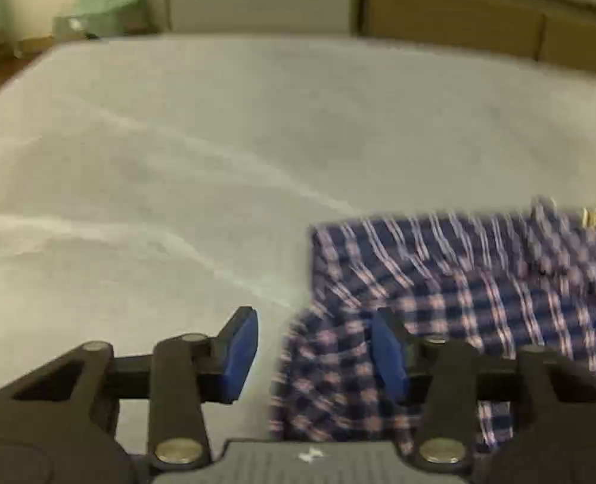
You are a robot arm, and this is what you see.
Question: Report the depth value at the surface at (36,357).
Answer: Depth: 192 mm.

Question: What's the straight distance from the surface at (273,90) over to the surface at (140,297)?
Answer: Straight line: 241 mm.

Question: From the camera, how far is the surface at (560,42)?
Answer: 1152 mm from the camera.

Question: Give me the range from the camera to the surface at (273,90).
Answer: About 388 mm.

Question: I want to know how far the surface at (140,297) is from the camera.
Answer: Estimated at 223 mm.

